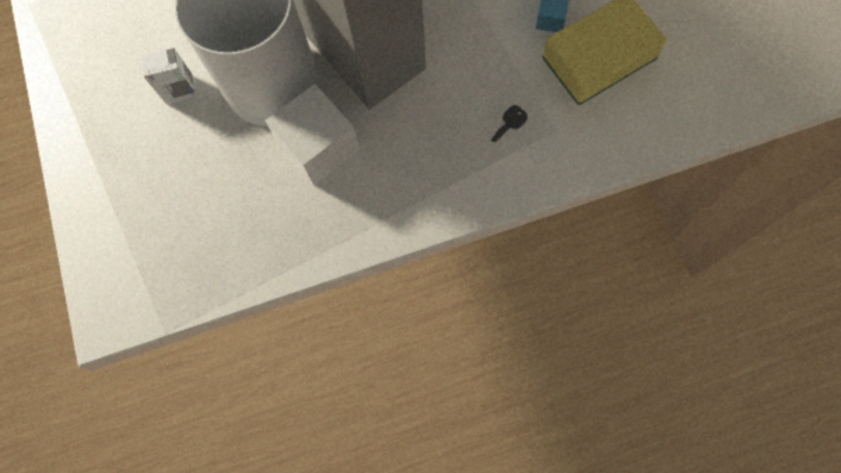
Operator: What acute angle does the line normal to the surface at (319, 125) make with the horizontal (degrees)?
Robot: 90 deg
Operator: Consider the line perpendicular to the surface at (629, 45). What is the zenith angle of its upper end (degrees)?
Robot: 0 deg
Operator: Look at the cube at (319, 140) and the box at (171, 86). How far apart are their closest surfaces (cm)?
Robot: 9.3cm
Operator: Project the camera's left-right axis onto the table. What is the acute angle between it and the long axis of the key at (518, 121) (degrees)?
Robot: 46 deg
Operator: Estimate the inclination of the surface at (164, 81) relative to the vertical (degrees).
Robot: 0 deg
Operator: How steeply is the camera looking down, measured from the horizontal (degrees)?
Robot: 75 deg
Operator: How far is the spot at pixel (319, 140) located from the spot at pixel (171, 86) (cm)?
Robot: 15.7cm
